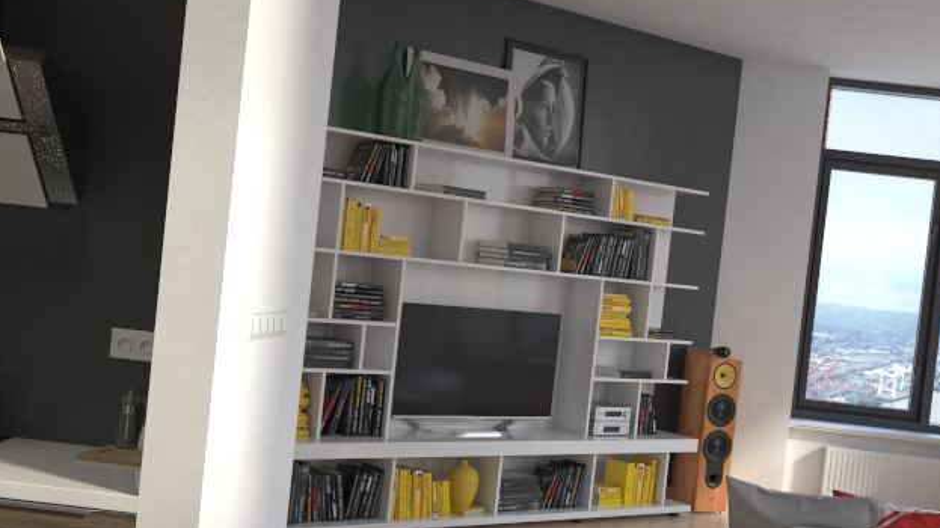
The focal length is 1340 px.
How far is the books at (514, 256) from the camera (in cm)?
766.5
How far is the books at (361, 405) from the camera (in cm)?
701.1
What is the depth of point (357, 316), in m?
6.926
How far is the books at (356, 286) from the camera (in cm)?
693.7
